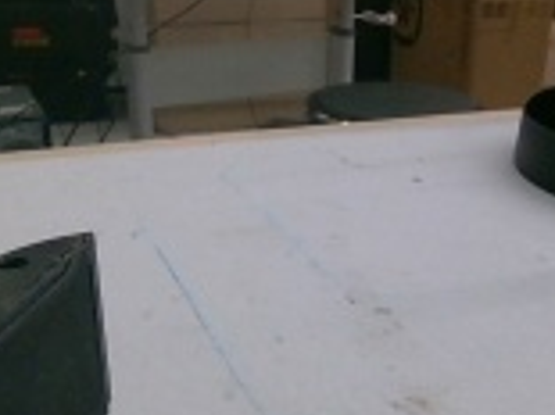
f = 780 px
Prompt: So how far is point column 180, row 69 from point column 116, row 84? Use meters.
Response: 0.4 metres

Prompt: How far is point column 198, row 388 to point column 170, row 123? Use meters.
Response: 1.9 metres

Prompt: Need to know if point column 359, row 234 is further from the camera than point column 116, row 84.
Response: No

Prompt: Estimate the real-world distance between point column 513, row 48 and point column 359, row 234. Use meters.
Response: 2.1 metres

